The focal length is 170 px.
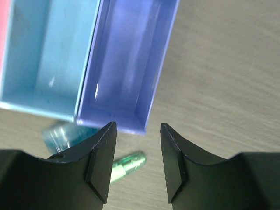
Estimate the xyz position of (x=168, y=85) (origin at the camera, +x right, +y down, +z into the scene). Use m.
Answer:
(0.041, -0.029, 0.258)

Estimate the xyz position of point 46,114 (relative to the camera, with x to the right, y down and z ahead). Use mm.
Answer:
(-91, 9, 165)

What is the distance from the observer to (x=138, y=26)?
23.3cm

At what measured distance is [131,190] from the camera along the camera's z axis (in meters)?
0.28

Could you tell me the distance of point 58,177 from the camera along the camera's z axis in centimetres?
5.0

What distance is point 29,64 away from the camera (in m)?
0.21

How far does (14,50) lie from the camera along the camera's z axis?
0.17 meters

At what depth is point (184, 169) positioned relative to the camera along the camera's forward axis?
0.230 ft

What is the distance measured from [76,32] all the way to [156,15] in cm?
11.0

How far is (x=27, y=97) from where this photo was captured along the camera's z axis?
191mm

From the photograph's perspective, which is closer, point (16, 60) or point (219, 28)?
point (16, 60)

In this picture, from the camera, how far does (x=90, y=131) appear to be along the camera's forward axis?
0.681ft

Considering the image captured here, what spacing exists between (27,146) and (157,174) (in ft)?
0.67

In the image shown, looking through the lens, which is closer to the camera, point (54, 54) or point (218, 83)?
point (54, 54)

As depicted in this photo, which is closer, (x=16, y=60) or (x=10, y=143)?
(x=16, y=60)

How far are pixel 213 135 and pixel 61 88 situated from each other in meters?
0.25

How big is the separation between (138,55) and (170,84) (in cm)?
6.3

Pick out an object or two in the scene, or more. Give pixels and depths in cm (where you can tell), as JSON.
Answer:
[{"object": "bottle", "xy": [126, 165], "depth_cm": 26.1}, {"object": "jar", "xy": [65, 133]}, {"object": "purple bin", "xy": [126, 56], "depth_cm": 23.9}]
